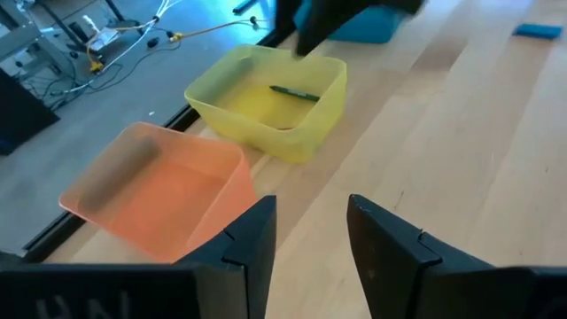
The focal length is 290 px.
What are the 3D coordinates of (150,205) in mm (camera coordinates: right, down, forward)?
(-174, 54, 366)

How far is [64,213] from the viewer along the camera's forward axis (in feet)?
1.208

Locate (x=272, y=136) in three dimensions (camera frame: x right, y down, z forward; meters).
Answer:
(-0.015, -0.030, 0.320)

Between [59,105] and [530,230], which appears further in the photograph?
[59,105]

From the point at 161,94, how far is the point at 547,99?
2.348 meters

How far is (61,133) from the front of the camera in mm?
2239

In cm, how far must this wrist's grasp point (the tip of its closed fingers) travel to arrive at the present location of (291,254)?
18.8

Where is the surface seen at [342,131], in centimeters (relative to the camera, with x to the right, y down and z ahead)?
(7.2, -4.0, 36.7)

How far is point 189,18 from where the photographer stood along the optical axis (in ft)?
10.167

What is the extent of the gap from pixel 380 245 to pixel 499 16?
20.87 inches

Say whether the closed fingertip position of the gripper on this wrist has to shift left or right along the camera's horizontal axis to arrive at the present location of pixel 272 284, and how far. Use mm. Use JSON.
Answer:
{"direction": "left", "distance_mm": 23}

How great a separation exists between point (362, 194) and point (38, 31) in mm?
3445

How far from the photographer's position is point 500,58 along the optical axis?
38.0cm

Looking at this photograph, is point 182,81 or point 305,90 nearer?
point 305,90

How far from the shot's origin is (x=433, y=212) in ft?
0.905

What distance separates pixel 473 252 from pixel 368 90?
0.797 ft

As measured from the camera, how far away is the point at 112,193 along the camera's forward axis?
38.3 centimetres

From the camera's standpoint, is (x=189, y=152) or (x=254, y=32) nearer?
(x=189, y=152)

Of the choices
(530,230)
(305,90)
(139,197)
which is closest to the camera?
(530,230)

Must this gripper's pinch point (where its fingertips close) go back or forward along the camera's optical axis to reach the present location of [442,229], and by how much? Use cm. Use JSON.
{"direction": "forward", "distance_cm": 15.5}

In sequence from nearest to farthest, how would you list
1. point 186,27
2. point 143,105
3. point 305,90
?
point 305,90 < point 143,105 < point 186,27

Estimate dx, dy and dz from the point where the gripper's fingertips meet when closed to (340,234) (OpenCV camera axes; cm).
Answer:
(4.4, 5.2, 17.5)

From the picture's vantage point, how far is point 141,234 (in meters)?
0.341

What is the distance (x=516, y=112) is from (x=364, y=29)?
244 millimetres

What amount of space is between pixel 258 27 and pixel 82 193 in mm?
2553

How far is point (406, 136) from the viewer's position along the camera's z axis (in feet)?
1.110

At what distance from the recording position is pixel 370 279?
8.3 centimetres
